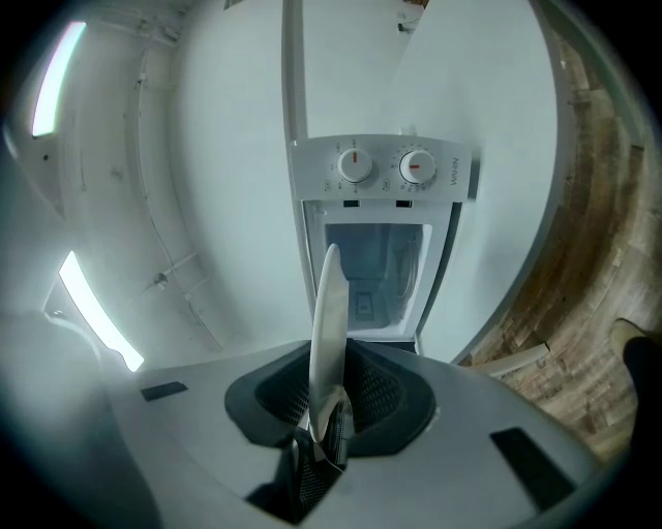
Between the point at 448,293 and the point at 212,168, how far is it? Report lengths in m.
They're about 1.996 metres apart.
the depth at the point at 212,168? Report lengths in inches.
Maybe 47.8 inches.
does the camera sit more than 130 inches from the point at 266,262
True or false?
false
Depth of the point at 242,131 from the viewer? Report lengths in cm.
Estimated at 103.5 centimetres.
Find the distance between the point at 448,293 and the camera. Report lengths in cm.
Somewhere near 24.6 centimetres.
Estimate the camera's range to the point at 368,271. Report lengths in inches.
The camera is 22.8 inches from the point at 368,271.
